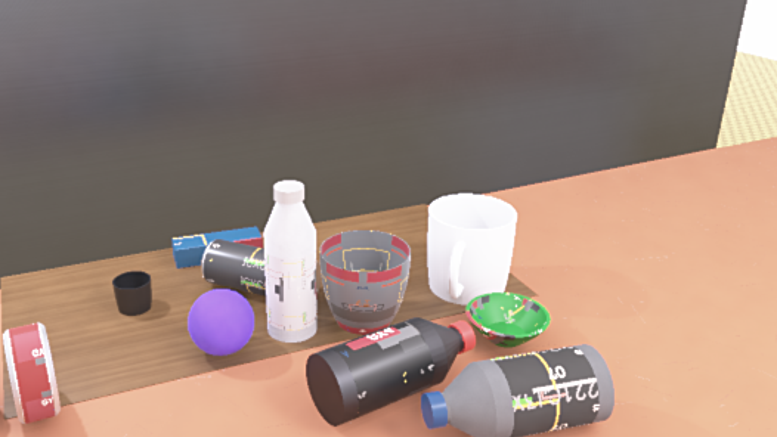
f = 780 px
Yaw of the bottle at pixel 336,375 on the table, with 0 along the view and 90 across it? 54°
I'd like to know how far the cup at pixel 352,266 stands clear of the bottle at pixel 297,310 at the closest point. 5 mm
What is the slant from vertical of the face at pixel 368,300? 8°
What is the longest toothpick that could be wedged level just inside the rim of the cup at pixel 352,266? 94 mm
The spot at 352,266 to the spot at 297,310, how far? 103 mm
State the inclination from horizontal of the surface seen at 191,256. 89°
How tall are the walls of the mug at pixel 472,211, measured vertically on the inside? 92 mm
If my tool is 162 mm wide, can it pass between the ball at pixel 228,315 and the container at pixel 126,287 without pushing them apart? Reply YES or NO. NO
